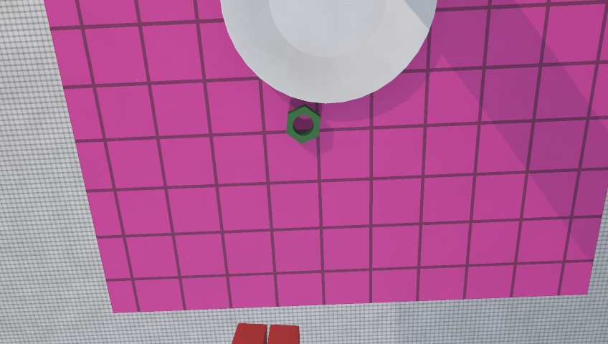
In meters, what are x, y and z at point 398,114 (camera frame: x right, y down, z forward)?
(0.095, -0.058, 0.411)

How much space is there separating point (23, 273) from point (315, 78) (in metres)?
1.548

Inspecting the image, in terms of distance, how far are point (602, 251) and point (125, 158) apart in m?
1.627

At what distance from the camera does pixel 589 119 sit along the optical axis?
413mm

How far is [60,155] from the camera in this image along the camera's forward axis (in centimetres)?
133.2

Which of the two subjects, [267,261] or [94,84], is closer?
[94,84]

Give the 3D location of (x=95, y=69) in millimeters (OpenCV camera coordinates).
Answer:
(-203, -100, 397)

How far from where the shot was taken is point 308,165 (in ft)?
1.402

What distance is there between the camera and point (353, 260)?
0.461 metres

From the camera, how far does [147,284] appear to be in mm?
471

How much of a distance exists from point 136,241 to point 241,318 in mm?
1169

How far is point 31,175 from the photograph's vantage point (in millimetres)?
1352

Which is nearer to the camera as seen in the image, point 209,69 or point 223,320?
point 209,69

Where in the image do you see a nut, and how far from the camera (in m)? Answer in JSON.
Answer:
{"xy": [307, 134], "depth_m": 0.402}

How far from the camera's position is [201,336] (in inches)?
60.98

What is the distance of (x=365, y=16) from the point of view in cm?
37.9

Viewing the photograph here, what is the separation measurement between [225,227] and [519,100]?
1.085 feet

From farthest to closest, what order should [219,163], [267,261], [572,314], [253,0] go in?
[572,314]
[267,261]
[219,163]
[253,0]
